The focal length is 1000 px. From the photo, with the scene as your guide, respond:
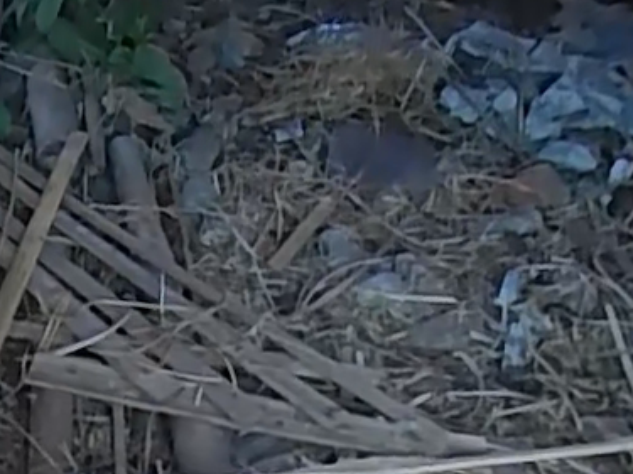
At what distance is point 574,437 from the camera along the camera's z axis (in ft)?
3.799

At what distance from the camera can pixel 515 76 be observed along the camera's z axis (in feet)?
6.400

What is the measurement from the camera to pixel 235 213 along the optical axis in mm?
1443

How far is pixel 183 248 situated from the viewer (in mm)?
1322

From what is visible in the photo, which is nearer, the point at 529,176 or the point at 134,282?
the point at 134,282

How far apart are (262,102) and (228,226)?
369mm

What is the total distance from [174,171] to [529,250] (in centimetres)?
52.1

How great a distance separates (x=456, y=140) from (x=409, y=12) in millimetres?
518

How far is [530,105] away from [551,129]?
52 millimetres

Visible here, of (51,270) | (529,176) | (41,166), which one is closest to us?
(51,270)

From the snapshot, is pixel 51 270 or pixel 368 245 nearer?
pixel 51 270

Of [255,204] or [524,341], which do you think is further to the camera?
[255,204]

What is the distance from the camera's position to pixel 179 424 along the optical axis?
1051mm

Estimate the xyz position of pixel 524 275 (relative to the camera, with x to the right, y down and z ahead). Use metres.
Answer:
(0.271, 0.049, 1.412)

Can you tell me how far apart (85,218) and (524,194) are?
0.669 m

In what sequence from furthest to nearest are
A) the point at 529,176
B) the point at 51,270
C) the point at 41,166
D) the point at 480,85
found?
the point at 480,85 → the point at 529,176 → the point at 41,166 → the point at 51,270

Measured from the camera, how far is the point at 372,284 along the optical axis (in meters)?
1.347

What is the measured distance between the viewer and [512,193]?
155.7cm

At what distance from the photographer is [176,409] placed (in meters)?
1.044

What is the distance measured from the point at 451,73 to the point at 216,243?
2.047 feet

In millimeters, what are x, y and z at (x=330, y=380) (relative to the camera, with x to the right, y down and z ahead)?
(11, 154, 1113)

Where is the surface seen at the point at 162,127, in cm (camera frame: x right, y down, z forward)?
(-24.0, -17.1, 153.9)

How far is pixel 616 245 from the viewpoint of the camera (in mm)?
1541
